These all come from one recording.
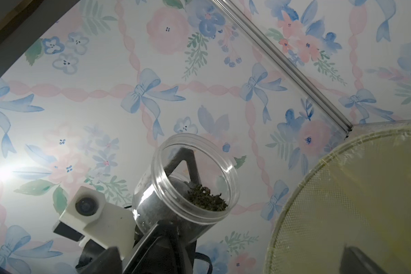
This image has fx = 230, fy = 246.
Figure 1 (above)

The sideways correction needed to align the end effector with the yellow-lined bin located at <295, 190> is nine centimetres to the right.
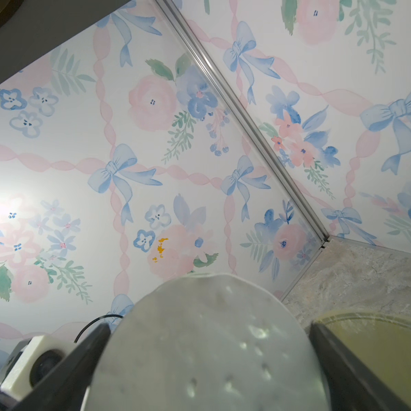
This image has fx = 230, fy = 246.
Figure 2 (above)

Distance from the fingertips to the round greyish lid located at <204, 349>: two centimetres.
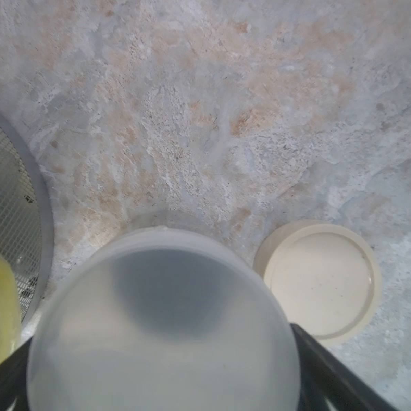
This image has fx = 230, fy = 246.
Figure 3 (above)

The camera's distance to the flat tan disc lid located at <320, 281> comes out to sixteen centimetres.
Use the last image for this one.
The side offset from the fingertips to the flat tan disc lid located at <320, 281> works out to ten centimetres to the right.
